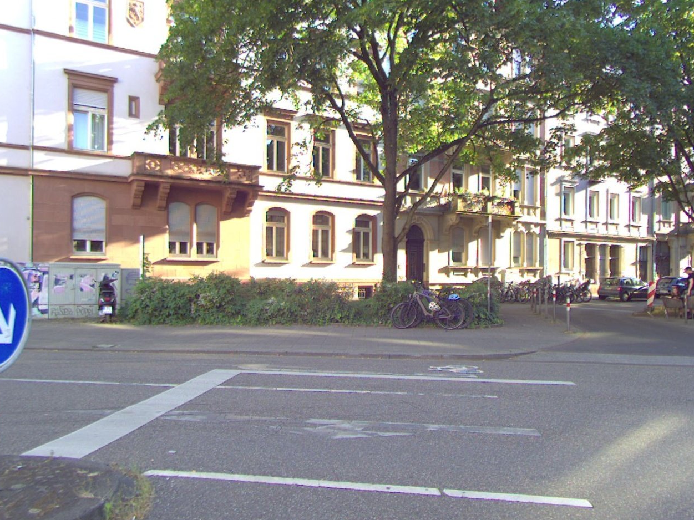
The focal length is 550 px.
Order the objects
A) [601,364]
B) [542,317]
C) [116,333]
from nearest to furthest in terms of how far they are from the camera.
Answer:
[601,364]
[116,333]
[542,317]

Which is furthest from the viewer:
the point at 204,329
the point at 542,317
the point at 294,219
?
the point at 294,219

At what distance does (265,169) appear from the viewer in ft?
80.1

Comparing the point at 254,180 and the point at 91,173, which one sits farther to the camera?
the point at 254,180

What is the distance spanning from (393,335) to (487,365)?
3458mm

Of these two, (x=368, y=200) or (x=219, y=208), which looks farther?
(x=368, y=200)

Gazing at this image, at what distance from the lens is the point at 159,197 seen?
70.4ft

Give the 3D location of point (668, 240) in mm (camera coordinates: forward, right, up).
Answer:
(43014, 24682, 1407)

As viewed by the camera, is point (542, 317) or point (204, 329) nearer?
point (204, 329)

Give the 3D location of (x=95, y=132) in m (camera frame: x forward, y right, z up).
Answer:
(21.16, -9.89, 4.82)

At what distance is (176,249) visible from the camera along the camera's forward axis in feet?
73.5

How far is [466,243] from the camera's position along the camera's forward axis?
103 feet

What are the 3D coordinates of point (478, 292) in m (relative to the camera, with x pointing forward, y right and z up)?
(14.75, 3.50, -0.83)

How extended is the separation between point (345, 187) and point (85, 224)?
39.1 ft

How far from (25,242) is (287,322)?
11.3 metres

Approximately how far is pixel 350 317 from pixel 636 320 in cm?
923

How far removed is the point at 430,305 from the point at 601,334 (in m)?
4.09

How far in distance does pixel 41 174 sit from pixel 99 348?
11837mm

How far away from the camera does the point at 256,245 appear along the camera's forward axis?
954 inches

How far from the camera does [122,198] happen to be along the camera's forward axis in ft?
68.8

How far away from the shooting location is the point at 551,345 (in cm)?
1148

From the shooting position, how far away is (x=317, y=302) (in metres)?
15.0

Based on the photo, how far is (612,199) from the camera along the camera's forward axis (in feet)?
129
